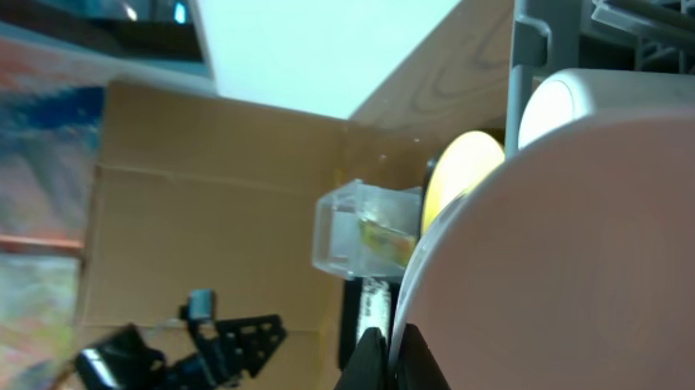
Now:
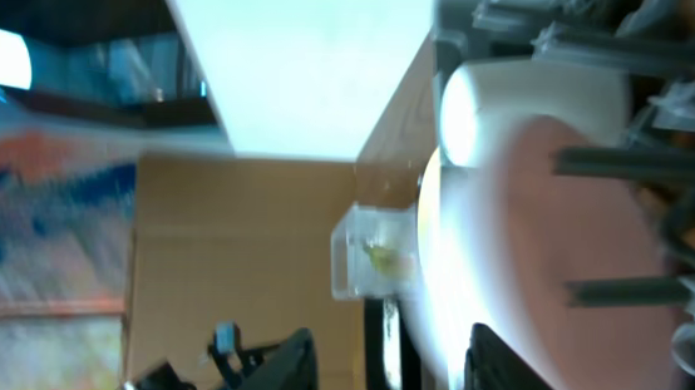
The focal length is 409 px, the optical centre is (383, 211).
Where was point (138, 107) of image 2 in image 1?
[108, 23]
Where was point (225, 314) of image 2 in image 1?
[190, 263]
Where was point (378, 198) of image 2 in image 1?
[372, 168]
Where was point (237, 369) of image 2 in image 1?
[211, 337]
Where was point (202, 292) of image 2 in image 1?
[170, 239]
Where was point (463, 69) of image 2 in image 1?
[570, 73]
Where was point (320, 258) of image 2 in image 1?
[298, 217]
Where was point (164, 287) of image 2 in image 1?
[129, 229]
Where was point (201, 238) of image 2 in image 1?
[173, 181]
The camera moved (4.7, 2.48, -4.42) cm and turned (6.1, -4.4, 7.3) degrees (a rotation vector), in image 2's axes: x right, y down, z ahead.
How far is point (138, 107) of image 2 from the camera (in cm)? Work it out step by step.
In image 1: (108, 23)
Lens distortion: small
With the camera's turn undone = (108, 23) rotated by (-6.1, 4.4, -7.3) degrees = (143, 112)
Shift in x = 143 - 138 = 5 px, too small to triangulate
Depth by eye ~ 108.2 cm
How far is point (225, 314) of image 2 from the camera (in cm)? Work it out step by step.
In image 1: (190, 263)
Lens distortion: small
With the camera's turn undone = (190, 263) rotated by (-6.1, 4.4, -7.3) degrees = (234, 328)
Shift in y = 328 - 314 = 14 px
Pixels from centre = 328 - 211 = 117 px
Depth = (focal length * move down - pixels from centre * move ahead) / shift = (409 * 2.48 - 117 * (-4.42)) / 14 = (1014.32 - (-517.14)) / 14 = 1531.46 / 14 = 109.4 cm
